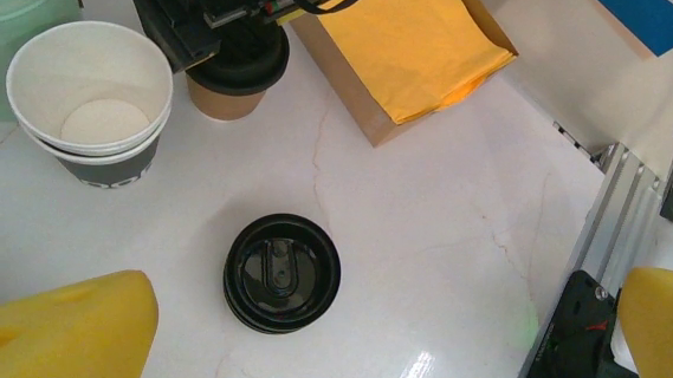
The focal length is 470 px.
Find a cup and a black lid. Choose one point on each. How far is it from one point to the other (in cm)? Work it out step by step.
Cup: at (90, 83), depth ≈ 33.0 cm
Black lid: at (282, 272), depth ≈ 37.3 cm
Offset across the image ≈ 19.7 cm
Depth offset = 37.3 − 33.0 = 4.3 cm
Straight-line distance = √(offset across the image² + depth offset²) = √(19.7² + 4.3²) = 20.2 cm
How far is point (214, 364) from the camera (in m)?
0.355
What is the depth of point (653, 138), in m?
0.613
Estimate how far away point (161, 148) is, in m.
0.405
